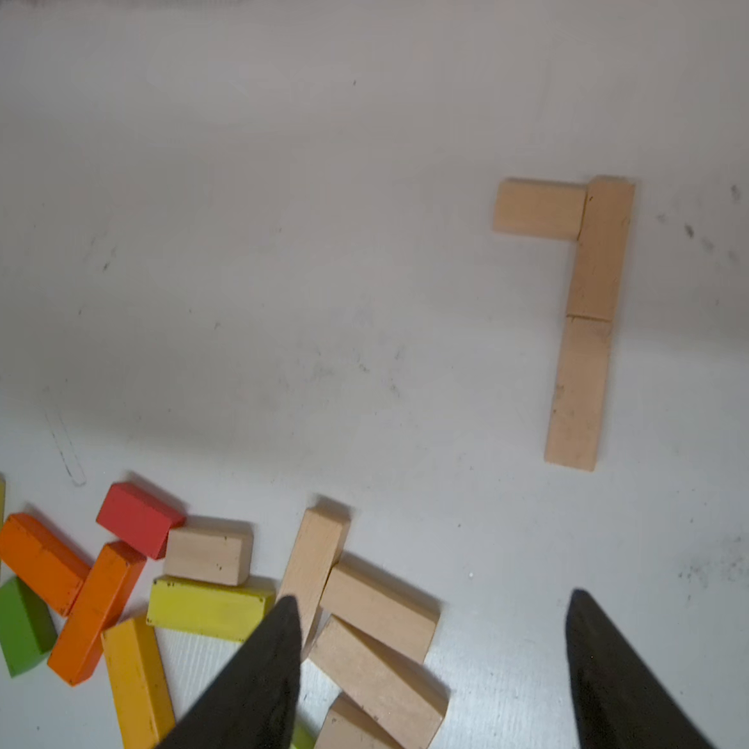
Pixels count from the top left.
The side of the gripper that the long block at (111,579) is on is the left.
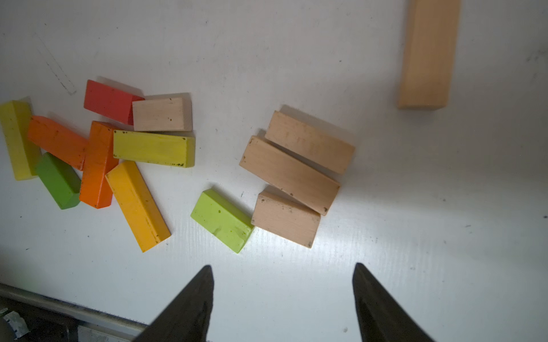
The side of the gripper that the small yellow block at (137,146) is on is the left.
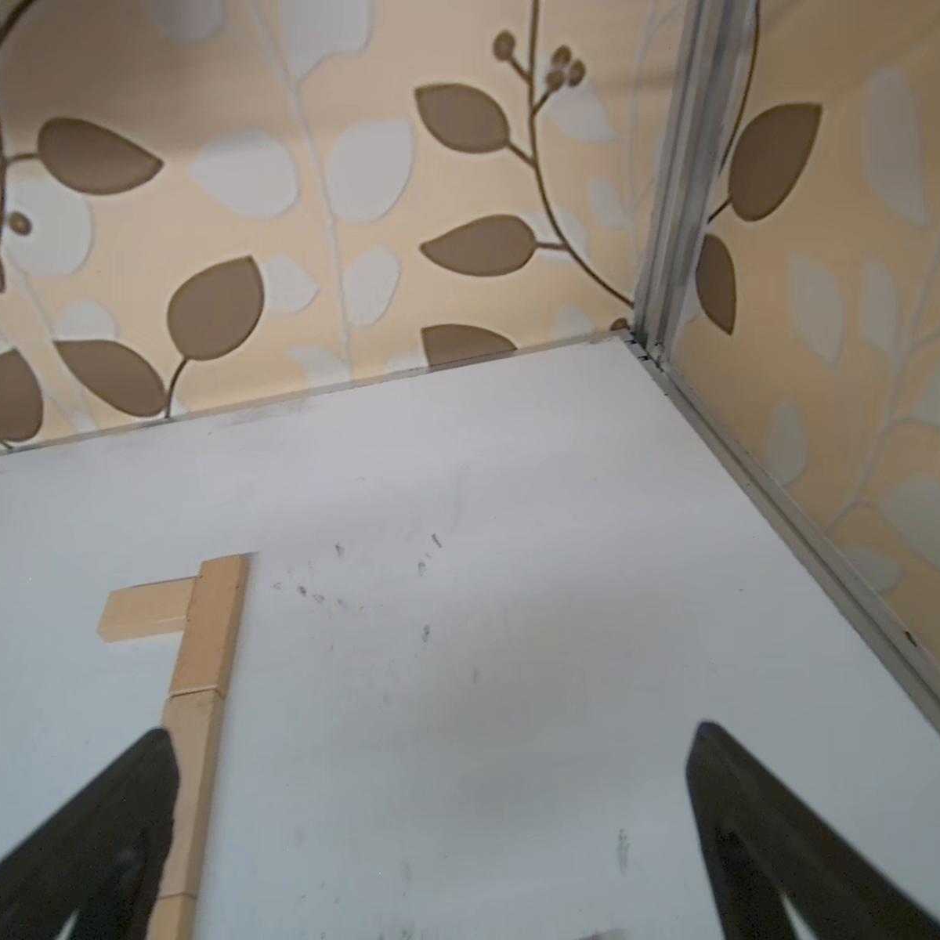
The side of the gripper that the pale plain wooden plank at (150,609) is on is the left.
